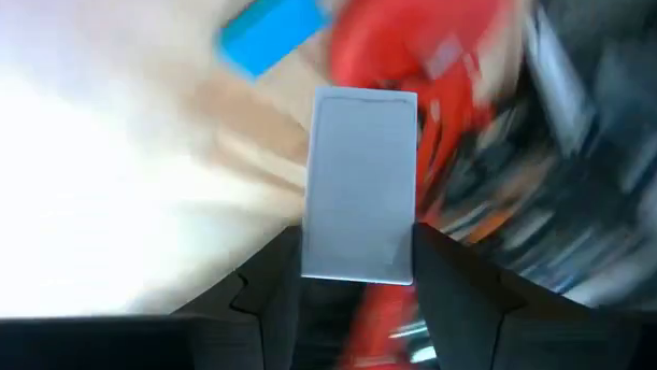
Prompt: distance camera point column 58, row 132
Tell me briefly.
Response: Around 0.224 m.

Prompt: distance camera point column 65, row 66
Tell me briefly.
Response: Around 0.187 m.

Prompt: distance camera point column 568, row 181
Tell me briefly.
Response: Around 0.434 m.

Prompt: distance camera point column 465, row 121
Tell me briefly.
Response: Around 0.242 m.

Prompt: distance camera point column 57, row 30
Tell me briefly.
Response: Around 0.170 m.

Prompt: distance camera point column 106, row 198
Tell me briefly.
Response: Around 0.306 m.

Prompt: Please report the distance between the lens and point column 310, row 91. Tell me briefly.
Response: I'd say 0.292 m.

